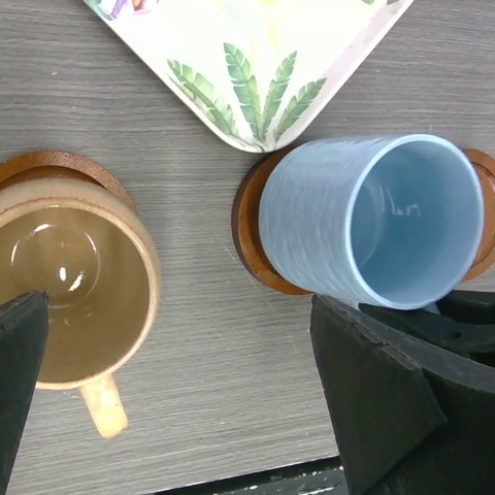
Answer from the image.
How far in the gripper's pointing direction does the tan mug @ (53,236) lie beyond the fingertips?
About 94 mm.
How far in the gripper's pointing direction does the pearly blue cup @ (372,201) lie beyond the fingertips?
About 143 mm.
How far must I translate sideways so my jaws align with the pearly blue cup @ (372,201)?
133 mm to the right.
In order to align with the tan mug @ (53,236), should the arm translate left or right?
Left.
